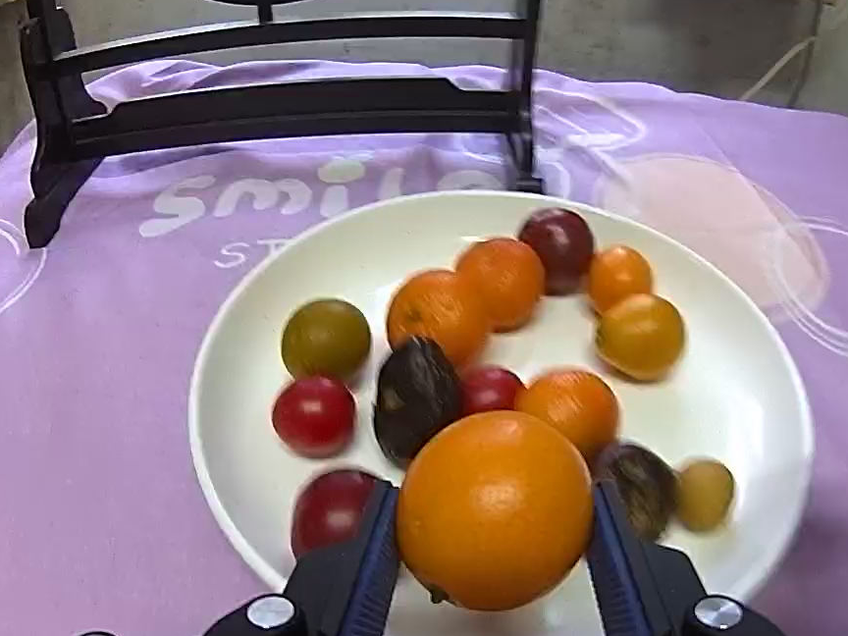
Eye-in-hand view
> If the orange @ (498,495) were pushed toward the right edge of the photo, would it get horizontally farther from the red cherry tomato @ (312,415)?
yes
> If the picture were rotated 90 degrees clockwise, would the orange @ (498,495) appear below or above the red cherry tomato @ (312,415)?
below
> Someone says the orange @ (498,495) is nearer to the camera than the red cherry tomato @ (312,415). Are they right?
yes
